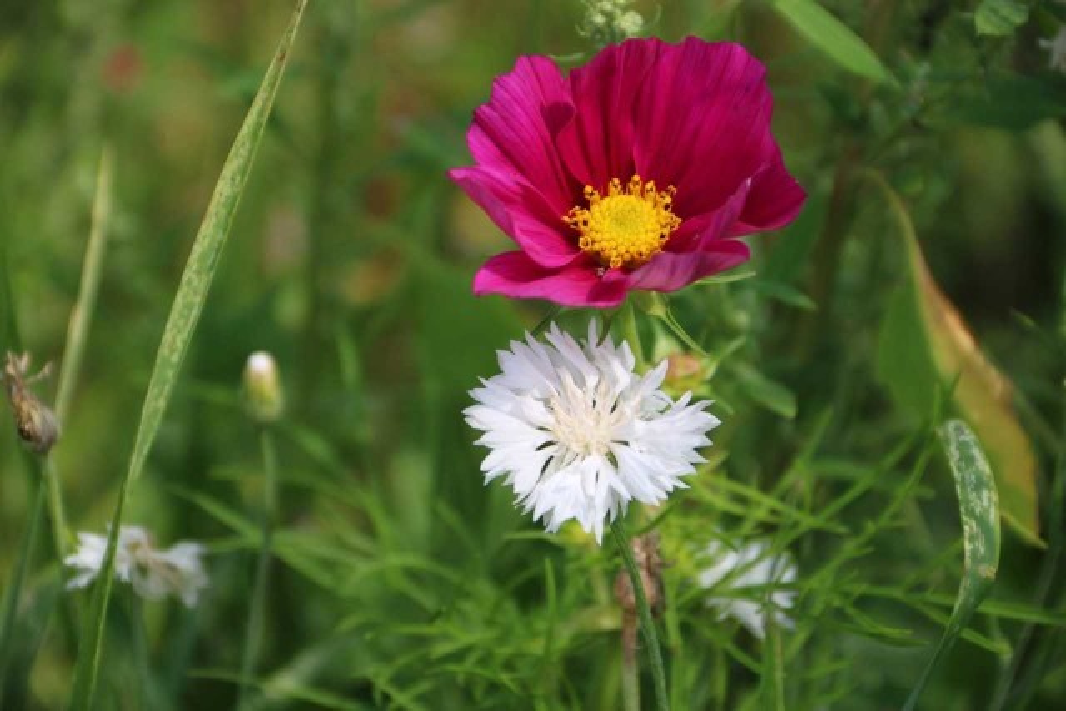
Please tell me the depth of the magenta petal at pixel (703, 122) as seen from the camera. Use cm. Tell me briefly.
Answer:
39.5 centimeters from the camera.
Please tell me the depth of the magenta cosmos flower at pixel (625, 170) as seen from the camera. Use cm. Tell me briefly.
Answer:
40.7 centimeters from the camera.
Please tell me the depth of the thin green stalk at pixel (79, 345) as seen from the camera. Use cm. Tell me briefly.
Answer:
51.0 centimeters from the camera.
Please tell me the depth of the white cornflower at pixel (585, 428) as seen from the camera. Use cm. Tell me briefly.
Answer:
36.8 centimeters from the camera.
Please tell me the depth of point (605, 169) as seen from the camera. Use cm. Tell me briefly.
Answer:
40.5 centimeters from the camera.
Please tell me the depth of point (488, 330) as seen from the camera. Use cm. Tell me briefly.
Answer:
54.2 centimeters from the camera.
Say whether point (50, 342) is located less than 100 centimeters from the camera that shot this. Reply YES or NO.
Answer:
YES
